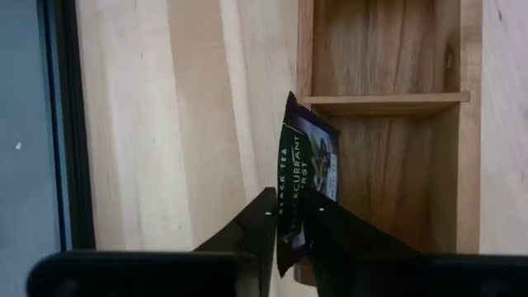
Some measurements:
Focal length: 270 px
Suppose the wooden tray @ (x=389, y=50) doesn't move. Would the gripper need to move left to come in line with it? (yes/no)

no

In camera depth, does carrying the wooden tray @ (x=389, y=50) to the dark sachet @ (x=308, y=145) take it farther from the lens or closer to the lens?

closer

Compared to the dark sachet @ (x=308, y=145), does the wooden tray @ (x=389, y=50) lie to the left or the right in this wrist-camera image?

right

